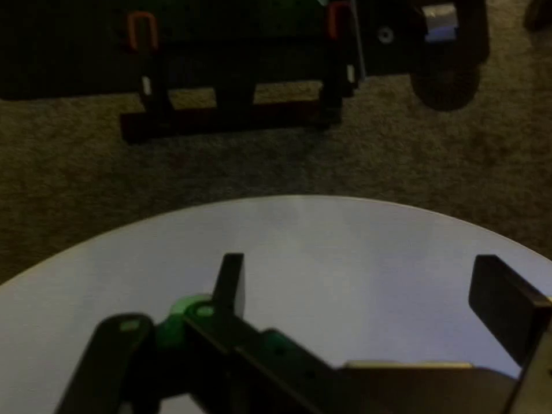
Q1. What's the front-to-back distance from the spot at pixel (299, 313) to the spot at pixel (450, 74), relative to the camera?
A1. 77.1cm.

